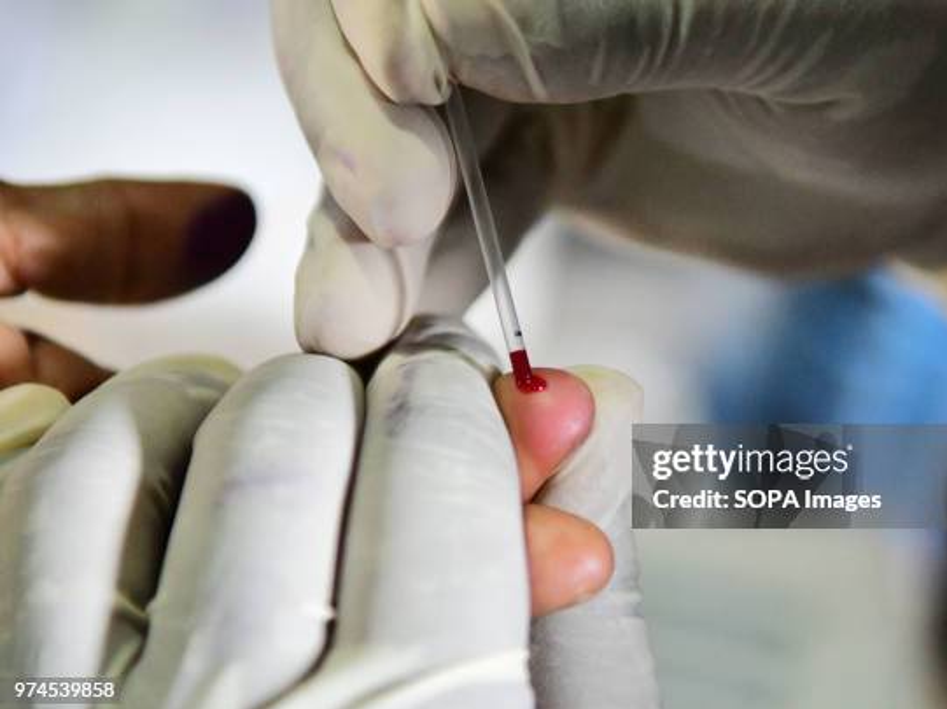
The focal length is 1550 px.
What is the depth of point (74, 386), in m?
0.228
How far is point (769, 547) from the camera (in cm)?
22.4
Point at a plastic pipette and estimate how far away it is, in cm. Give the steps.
Location: (489, 240)
Endpoints: (450, 93), (527, 391)
Apparent size = sqrt((527 - 450)**2 + (391 - 93)**2) = 308 px
True size ~ 4.4 cm
Depth = focal length * true size / apparent size = 1550 * 4.4 / 308 = 22.1 cm
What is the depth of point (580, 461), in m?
0.219
